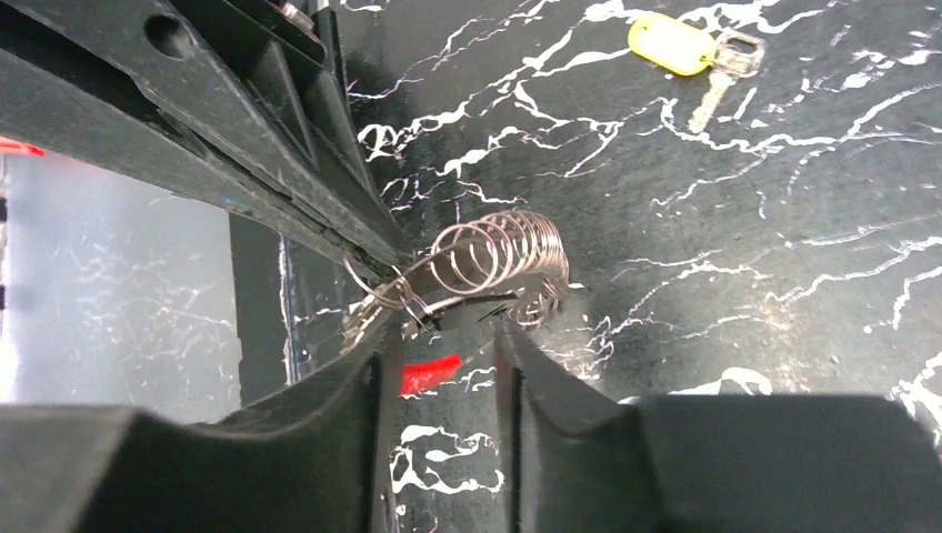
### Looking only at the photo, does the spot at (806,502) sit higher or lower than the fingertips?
lower

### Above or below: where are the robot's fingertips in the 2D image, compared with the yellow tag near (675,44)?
below

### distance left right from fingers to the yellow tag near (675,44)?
116 mm to the right

